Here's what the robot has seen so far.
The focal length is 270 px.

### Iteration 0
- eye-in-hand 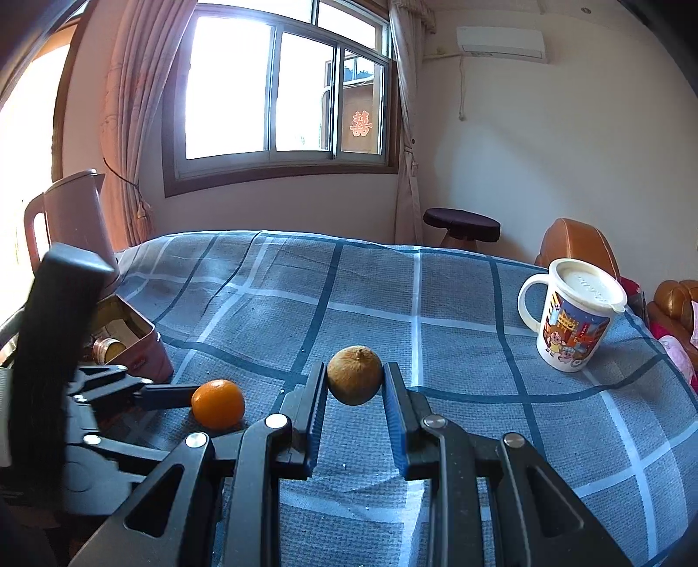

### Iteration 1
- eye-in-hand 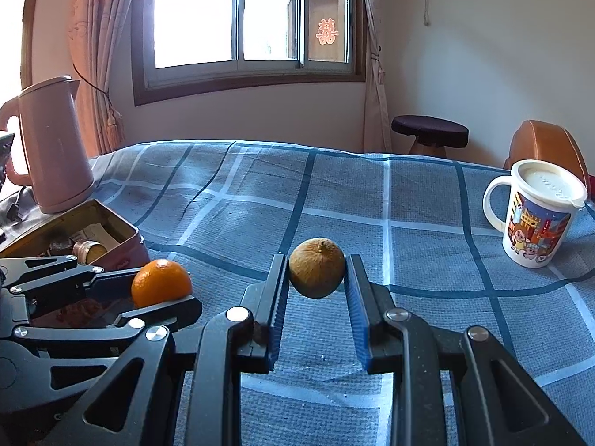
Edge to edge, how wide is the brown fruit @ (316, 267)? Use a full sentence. The physical width of the brown fruit @ (316, 267) comes out to 24 mm.
